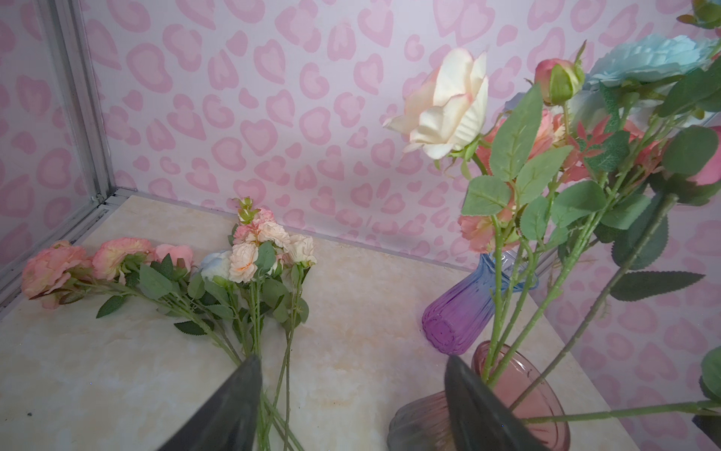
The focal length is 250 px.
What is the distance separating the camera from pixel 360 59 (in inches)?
18.51

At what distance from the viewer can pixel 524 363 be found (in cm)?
28.4

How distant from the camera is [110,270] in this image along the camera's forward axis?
36.8 centimetres

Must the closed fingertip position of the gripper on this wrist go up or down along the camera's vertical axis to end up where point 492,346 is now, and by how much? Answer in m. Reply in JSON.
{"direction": "down", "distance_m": 0.068}

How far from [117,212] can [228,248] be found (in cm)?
21.6

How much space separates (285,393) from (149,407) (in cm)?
16.4

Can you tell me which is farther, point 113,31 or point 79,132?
point 79,132

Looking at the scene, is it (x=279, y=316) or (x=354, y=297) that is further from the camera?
(x=354, y=297)

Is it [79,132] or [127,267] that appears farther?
[79,132]

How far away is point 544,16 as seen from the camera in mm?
458

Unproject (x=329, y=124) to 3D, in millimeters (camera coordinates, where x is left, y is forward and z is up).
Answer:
(45, 529, 196)

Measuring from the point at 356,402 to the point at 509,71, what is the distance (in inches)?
25.07

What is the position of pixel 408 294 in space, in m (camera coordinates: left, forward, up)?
(-0.137, 0.610, -0.157)

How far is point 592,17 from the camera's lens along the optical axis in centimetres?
46.4

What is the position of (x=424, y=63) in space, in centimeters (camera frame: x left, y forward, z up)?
(-14.0, 48.3, 28.9)

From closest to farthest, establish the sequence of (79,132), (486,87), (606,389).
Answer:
(486,87), (79,132), (606,389)

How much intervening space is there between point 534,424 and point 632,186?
0.748ft

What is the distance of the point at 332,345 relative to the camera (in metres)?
0.45

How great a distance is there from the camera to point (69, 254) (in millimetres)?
344

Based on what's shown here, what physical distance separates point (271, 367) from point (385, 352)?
206 millimetres

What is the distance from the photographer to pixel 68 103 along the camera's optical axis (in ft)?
1.42

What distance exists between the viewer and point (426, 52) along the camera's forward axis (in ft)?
1.55

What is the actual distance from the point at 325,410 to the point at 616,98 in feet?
1.56

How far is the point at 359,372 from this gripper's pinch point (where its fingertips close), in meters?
0.38

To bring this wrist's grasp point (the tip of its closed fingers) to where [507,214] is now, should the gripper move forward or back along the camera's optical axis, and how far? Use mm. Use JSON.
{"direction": "forward", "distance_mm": 106}

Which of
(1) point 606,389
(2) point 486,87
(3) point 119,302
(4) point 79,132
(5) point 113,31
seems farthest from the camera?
(1) point 606,389

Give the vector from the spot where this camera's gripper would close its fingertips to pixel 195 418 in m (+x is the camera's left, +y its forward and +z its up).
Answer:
(0.040, -0.028, 0.003)
